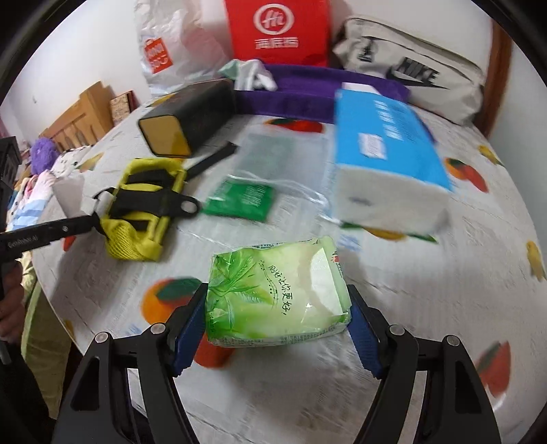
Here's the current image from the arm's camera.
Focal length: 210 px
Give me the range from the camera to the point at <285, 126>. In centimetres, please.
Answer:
That's 24.7 cm.
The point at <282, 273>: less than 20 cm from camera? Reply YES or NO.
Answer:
YES.
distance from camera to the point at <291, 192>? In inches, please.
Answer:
Roughly 7.0 in from the viewpoint.
